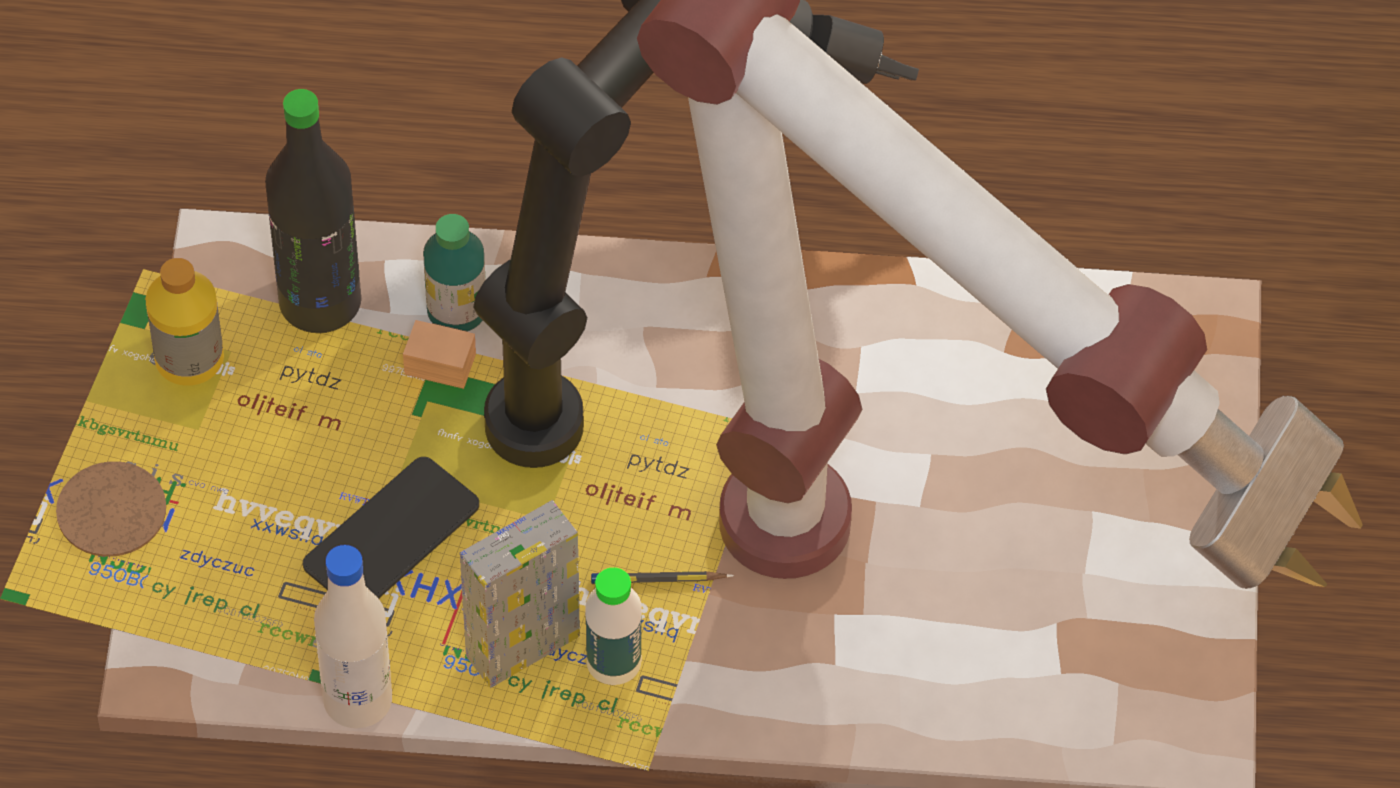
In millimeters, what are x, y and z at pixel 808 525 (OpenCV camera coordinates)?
(95, 115, 4230)

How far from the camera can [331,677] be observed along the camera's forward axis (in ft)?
13.46

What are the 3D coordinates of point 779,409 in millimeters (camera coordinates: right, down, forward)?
(67, 13, 4073)

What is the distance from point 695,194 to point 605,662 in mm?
1147

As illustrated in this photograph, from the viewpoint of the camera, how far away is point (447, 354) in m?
4.34

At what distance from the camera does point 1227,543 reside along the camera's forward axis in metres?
3.75

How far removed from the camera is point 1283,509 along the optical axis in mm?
3773

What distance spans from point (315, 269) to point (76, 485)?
0.941 ft

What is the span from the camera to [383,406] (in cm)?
434.7

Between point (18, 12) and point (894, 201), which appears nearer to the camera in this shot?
point (894, 201)

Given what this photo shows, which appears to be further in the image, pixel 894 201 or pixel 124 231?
pixel 124 231

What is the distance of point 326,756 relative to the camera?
15.854 ft

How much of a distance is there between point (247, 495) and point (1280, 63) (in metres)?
1.53

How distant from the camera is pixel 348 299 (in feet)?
14.33

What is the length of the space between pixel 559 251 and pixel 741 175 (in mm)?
303

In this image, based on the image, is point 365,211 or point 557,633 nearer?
point 557,633

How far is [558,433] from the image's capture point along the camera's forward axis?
4291 millimetres
